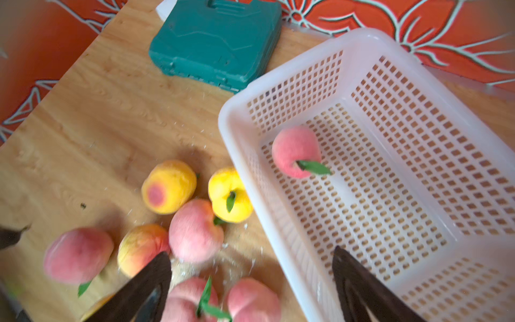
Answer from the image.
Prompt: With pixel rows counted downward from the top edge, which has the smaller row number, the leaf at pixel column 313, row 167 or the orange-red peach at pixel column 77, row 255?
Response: The leaf.

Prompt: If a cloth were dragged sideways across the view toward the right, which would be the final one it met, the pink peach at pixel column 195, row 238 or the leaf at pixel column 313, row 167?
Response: The leaf.

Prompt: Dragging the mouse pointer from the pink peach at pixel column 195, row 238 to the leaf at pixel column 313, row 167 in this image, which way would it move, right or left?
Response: Right.

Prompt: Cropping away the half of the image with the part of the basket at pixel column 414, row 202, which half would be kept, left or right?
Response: Left.

